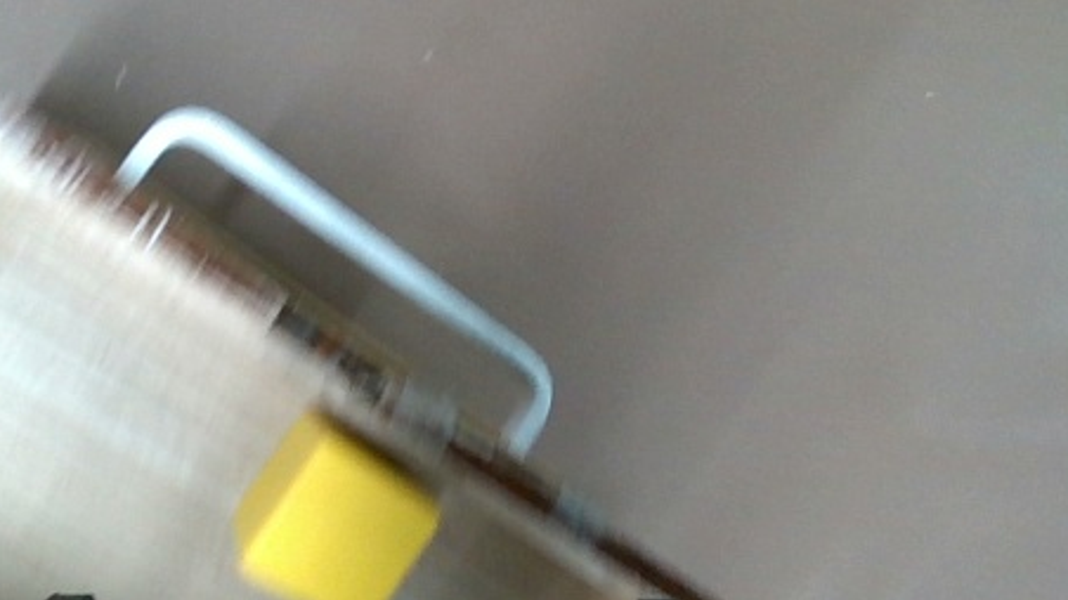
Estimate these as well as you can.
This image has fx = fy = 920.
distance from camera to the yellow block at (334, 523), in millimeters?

About 296 millimeters.

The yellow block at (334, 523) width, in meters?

About 0.059 meters.

